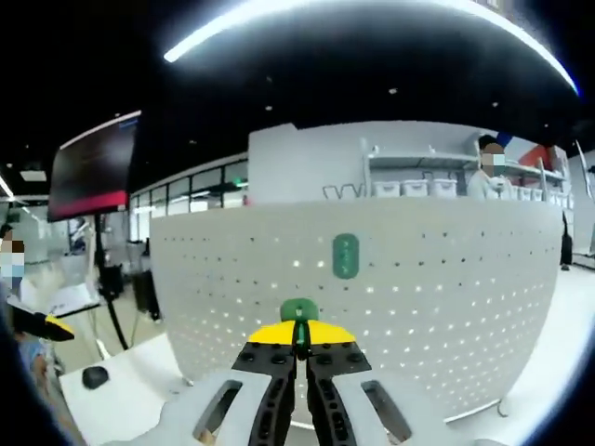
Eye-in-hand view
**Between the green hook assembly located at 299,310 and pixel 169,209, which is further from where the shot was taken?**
pixel 169,209

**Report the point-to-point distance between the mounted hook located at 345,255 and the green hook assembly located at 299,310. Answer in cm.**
8.8 cm

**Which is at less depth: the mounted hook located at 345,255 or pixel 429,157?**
the mounted hook located at 345,255

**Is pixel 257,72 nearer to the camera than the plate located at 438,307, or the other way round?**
the plate located at 438,307

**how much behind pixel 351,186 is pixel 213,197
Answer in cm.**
140.5 cm

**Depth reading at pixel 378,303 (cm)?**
18.0 cm

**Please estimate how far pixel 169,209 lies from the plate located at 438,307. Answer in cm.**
564.8 cm

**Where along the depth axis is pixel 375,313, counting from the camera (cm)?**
18.1 cm

